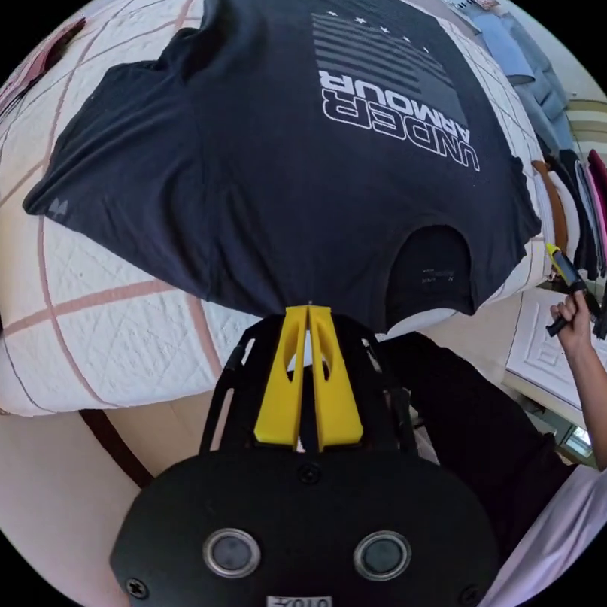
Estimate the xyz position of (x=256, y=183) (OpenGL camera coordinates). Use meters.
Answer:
(-0.042, 0.110, -0.173)

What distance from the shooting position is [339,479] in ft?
0.140

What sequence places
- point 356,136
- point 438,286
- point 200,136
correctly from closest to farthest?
point 200,136 → point 356,136 → point 438,286

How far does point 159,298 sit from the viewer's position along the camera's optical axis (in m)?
0.174

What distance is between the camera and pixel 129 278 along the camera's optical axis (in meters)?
0.163

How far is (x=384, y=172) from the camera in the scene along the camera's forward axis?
202 mm

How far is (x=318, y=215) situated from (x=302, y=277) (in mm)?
62

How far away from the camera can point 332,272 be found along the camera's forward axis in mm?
210

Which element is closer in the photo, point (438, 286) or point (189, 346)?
point (189, 346)

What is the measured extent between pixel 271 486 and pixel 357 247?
0.210 m

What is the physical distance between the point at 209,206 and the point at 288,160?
8.6 cm

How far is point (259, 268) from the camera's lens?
0.620 feet

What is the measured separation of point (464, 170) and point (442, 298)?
210 millimetres

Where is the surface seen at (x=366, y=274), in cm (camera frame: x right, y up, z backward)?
(6.8, 3.2, -22.1)

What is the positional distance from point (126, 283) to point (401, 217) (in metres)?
0.300

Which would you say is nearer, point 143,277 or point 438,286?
point 143,277

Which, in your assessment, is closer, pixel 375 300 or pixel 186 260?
pixel 186 260

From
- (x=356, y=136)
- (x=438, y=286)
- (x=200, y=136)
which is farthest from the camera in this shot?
(x=438, y=286)

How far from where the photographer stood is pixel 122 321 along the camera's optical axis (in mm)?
168

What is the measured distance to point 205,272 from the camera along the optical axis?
0.176 metres

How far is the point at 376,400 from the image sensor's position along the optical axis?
2.75 inches

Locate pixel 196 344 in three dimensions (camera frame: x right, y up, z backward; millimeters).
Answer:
(-108, -41, -195)

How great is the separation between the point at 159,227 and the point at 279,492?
8.01 inches
